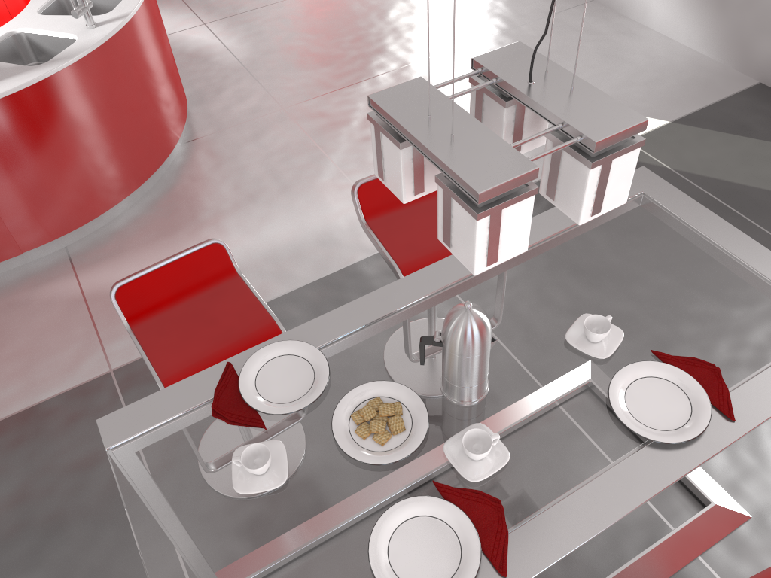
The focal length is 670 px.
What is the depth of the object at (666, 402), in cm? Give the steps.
Edge pixels: (610, 402), (710, 402)
Actual size ≈ 22.2 cm
Size in pixels = 710 - 610 = 100 px
Depth = focal length · actual size / size in pixels = 670 · 22.2 / 100 = 148.7 cm
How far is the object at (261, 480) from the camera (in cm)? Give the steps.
Edge pixels: (231, 467), (288, 467)
Actual size ≈ 12.0 cm
Size in pixels = 288 - 231 = 57 px
Depth = focal length · actual size / size in pixels = 670 · 12.0 / 57 = 141.1 cm
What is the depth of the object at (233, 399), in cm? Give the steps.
Edge pixels: (227, 362), (263, 428)
Actual size ≈ 17.4 cm
Size in pixels = √((263 - 227)² + (428 - 362)²) = 75 px
Depth = focal length · actual size / size in pixels = 670 · 17.4 / 75 = 155.4 cm
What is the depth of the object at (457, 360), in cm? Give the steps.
Edge pixels: (467, 300), (467, 405)
Actual size ≈ 22.5 cm
Size in pixels = 405 - 300 = 105 px
Depth = focal length · actual size / size in pixels = 670 · 22.5 / 105 = 143.6 cm
